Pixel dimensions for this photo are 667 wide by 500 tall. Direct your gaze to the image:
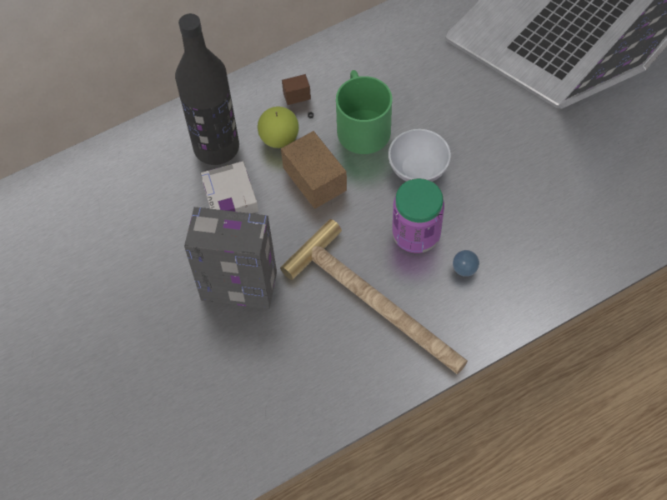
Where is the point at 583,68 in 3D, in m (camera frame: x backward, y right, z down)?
(-1.764, 0.416, -0.302)

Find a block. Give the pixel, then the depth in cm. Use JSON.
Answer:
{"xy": [296, 89], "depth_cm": 172.8}

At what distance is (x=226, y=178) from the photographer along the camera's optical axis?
1.658 m

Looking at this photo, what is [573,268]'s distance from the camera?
1.598m

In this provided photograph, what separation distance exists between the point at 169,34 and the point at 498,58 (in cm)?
61.0

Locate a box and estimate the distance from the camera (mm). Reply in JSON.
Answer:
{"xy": [314, 169], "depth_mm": 1628}

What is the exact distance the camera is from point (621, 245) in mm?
1615

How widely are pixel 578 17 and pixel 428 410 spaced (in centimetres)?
103.4

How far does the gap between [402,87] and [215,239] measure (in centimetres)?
50.0

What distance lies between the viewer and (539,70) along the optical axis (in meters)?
1.764

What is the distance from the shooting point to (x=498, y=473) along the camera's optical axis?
7.862ft

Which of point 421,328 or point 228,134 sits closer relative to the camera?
point 421,328

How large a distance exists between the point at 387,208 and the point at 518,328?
0.917 feet

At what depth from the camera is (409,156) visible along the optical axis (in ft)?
5.571

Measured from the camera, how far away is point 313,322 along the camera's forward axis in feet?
5.140

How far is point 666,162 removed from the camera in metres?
1.685

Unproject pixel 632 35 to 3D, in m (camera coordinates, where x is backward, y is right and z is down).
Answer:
(-1.729, 0.488, -0.351)

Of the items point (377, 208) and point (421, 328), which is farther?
point (377, 208)
